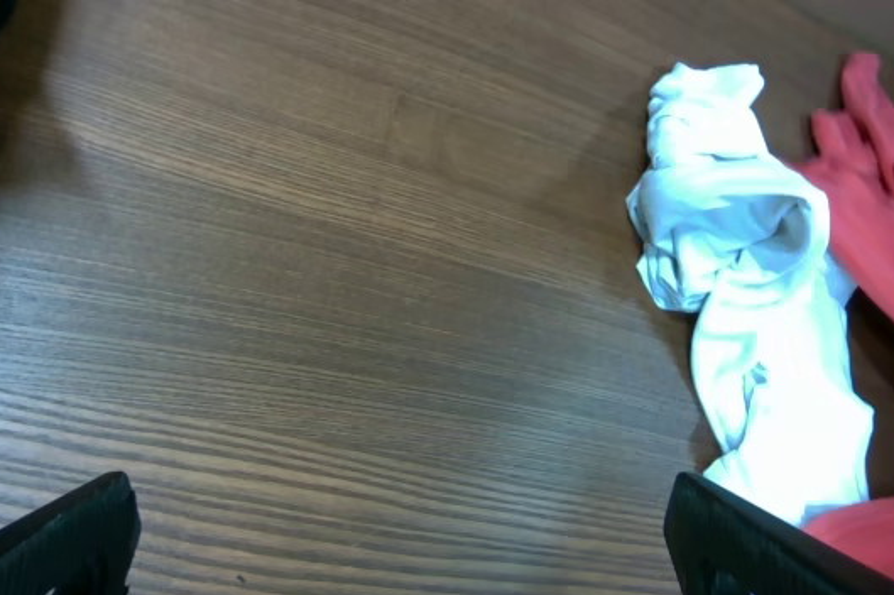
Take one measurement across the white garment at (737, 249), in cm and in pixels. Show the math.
Physical size ≈ 34.9 cm
Edge pixels: (676, 65), (824, 509)
Size in the image = sqrt((824 - 676)^2 + (509 - 65)^2) = 468 px
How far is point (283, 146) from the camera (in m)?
0.313
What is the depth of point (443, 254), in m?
0.333
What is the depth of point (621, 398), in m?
0.353
